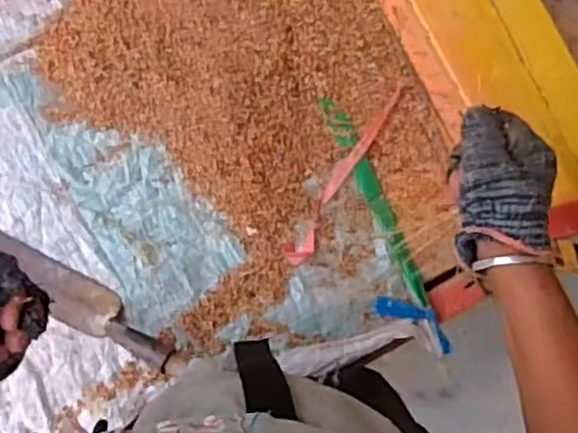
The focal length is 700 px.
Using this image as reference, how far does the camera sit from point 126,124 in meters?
0.81

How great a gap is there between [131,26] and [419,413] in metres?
0.92

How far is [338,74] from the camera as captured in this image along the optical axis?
817 millimetres

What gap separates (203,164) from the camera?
793mm

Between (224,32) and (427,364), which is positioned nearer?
(224,32)

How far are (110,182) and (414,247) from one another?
35.6cm

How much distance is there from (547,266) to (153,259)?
45.2cm

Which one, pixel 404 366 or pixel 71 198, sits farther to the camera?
pixel 404 366

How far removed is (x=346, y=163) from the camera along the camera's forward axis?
2.641 ft

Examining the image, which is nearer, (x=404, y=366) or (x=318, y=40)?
(x=318, y=40)

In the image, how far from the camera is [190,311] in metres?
0.79

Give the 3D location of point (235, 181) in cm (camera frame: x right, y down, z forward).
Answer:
(-6.0, -4.0, 78.7)

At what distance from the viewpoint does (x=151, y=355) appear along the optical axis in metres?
0.72

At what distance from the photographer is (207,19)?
0.80m

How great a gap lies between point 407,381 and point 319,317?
0.63 meters

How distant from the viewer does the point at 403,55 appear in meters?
0.82

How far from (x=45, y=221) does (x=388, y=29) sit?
45.1 cm

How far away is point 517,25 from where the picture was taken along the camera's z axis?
0.58 metres

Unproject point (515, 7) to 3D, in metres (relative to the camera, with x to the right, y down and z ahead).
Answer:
(0.184, -0.170, 0.577)

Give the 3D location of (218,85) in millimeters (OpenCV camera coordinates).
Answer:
(-78, -146, 779)

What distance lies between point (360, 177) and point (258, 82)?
0.16m
